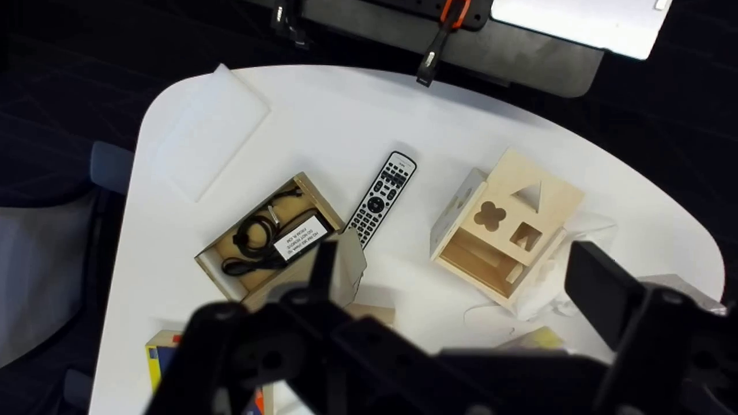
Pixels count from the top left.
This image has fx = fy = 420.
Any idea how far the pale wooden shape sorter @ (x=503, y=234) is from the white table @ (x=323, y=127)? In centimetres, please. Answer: Estimated: 35.6 centimetres.
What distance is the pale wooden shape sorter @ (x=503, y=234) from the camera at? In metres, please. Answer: Approximately 0.621 metres.
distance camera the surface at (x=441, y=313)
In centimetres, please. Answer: The camera is 79.8 centimetres from the surface at (x=441, y=313).
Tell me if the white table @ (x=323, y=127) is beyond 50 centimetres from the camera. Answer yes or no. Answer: Yes
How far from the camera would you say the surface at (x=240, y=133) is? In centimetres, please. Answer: Around 76.4 centimetres.
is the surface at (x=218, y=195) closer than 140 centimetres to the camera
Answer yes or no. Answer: Yes
